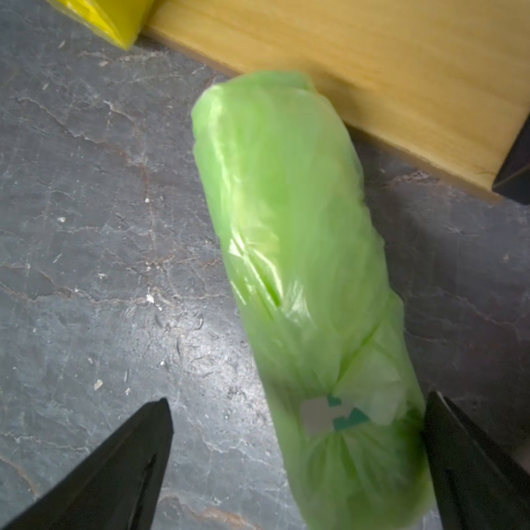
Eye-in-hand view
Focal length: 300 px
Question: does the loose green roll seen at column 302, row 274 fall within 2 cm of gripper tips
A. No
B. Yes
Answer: A.

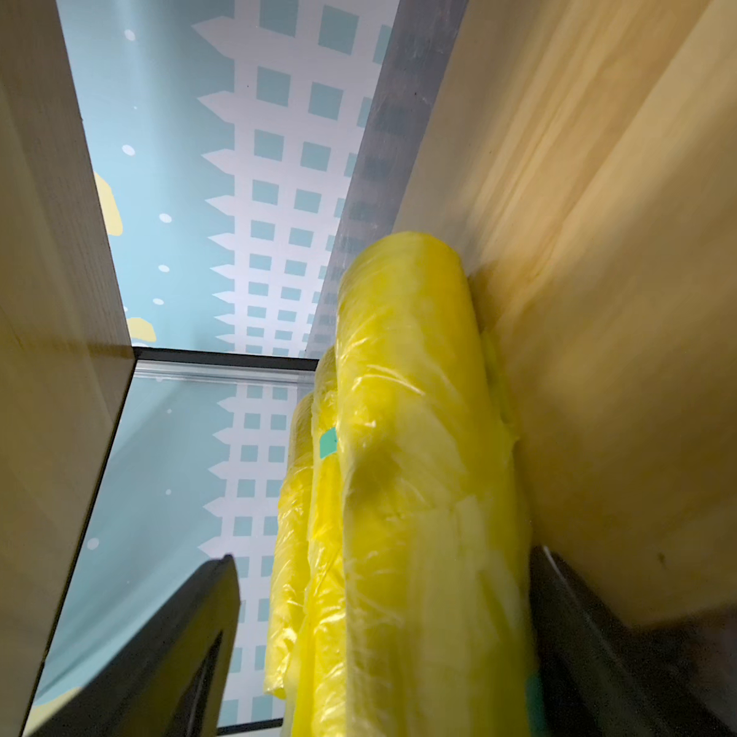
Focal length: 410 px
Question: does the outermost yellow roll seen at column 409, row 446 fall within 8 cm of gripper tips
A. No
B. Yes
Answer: B.

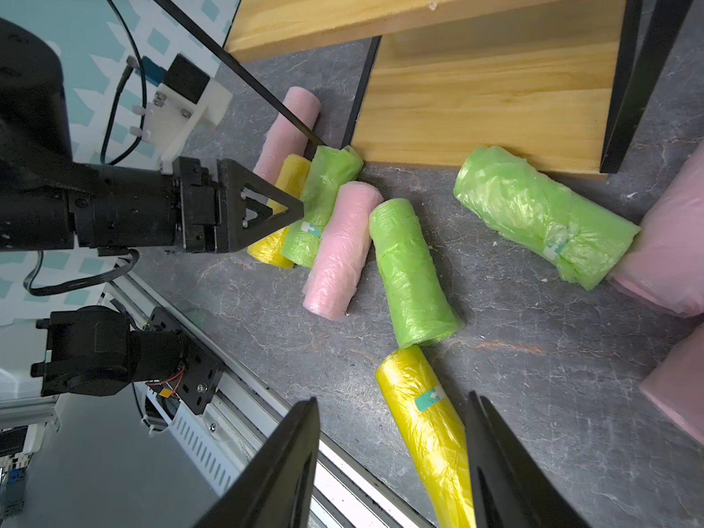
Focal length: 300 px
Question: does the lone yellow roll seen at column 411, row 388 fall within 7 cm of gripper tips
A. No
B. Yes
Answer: A.

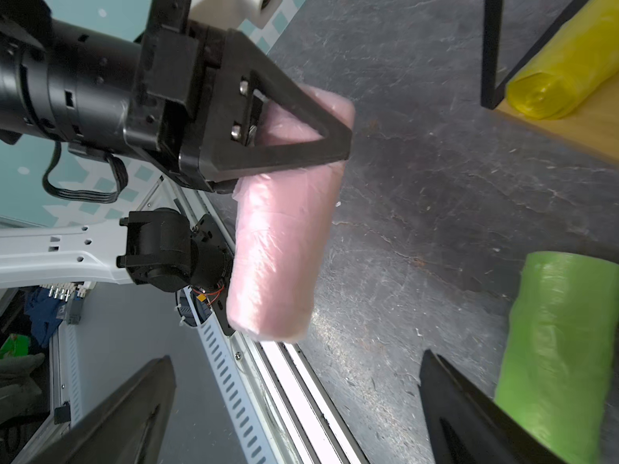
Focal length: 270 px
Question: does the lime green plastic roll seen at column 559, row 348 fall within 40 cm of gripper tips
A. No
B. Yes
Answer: B.

